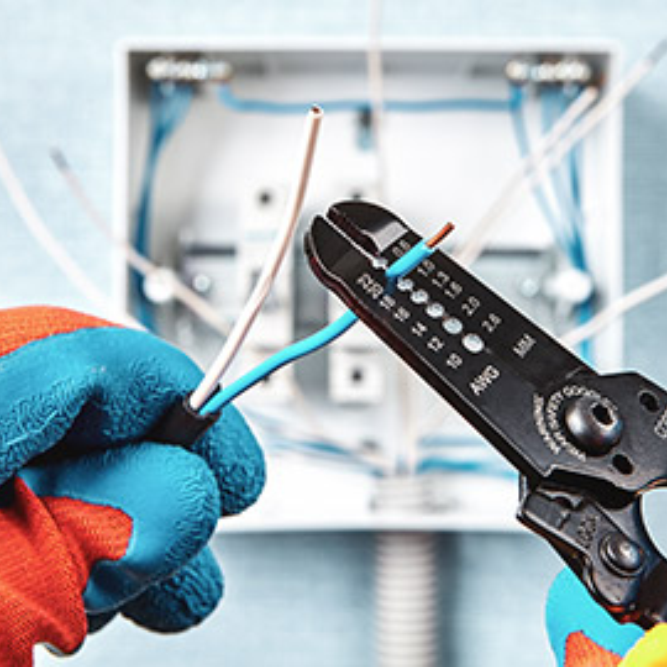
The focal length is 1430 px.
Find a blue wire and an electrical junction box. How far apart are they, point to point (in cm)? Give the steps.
Blue wire: at (361, 104), depth: about 50.7 cm
Electrical junction box: at (391, 164), depth: about 51.1 cm
Difference across the image: about 2.3 cm
Depth difference = 51.1 - 50.7 = 0.4 cm
Distance = sqrt(difference across the image^2 + depth difference^2) = sqrt(2.3^2 + 0.4^2) = 2.3 cm
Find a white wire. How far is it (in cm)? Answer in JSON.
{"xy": [618, 312], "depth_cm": 46.8}
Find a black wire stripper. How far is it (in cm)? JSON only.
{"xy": [566, 431], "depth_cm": 25.3}
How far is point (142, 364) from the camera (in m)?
0.29
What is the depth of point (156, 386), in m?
0.29
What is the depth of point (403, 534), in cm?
48.5
